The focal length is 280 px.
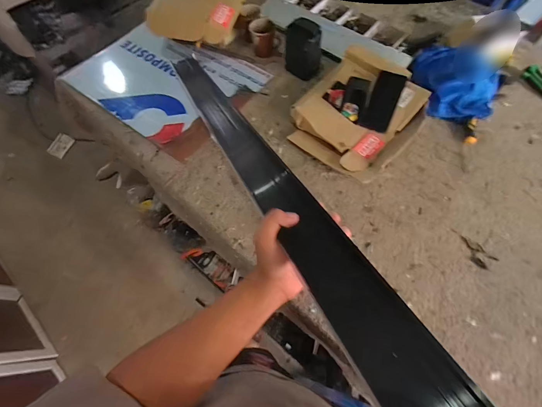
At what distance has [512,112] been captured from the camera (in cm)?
77.4

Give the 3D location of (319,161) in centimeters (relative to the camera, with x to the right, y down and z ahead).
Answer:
(12.9, -10.9, 73.5)

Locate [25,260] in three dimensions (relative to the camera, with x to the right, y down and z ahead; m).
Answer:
(-1.494, 0.347, 1.702)

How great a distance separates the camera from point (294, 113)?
761 millimetres

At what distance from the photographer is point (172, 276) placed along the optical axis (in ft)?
4.362

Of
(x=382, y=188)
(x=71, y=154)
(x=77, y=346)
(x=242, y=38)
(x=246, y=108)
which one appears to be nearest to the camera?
(x=382, y=188)

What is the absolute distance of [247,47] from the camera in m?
0.937

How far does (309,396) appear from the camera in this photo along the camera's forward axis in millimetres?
364

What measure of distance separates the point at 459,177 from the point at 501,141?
0.169 meters

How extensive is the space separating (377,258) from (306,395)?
344 mm

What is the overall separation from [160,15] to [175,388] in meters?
1.041

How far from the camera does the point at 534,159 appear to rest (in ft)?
2.311

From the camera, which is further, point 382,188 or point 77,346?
point 77,346

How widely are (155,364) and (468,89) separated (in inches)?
34.74

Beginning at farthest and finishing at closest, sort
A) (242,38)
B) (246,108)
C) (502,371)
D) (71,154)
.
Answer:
(71,154) > (242,38) > (246,108) > (502,371)

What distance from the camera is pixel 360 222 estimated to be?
0.659 m

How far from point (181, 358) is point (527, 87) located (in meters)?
1.091

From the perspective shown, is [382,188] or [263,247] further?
[382,188]

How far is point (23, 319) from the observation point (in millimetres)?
1207

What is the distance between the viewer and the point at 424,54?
820 millimetres

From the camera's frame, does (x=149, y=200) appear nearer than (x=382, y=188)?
No

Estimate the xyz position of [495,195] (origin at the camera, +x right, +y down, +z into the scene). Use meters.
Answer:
(0.540, -0.020, 0.674)

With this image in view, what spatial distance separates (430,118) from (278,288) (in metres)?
0.688
